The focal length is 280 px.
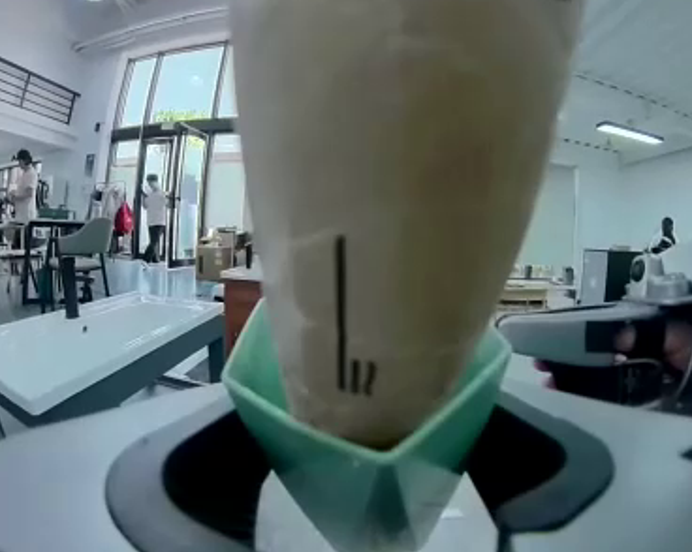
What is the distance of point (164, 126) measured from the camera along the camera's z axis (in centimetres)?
448.9

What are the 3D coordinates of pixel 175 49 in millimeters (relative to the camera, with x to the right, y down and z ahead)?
(-3587, -4468, 4265)

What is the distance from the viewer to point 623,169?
375.6 centimetres

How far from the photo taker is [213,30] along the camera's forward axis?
12.801 ft

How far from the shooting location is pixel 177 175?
15.168 feet

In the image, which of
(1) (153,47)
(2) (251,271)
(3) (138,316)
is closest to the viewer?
(3) (138,316)

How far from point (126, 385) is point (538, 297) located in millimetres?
4673

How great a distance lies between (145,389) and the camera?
3.191ft

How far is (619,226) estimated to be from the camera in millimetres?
3934

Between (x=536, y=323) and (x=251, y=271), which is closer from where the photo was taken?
(x=536, y=323)

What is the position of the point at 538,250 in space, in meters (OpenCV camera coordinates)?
(3.345, -0.376, 4.304)

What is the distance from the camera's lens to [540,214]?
13.748 feet

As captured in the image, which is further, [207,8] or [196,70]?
[196,70]

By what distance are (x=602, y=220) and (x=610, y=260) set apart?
3.48m

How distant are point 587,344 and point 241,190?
524.0cm

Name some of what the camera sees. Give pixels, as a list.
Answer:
- cream tube (395, 119)

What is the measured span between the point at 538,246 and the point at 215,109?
6.36m

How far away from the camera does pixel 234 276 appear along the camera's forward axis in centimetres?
168.6
